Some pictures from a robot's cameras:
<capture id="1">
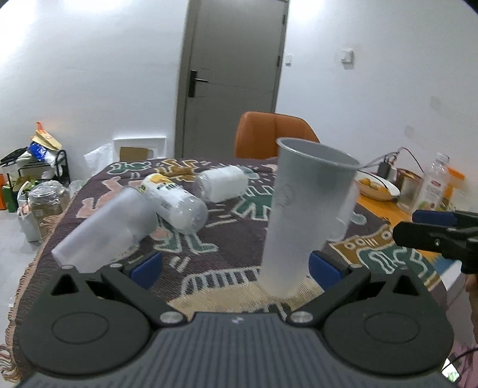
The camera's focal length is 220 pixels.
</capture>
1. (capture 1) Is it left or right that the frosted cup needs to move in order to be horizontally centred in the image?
left
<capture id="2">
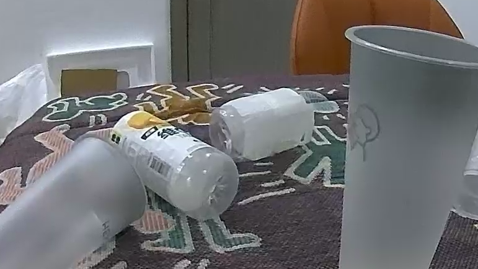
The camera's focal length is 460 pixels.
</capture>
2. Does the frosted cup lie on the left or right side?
right
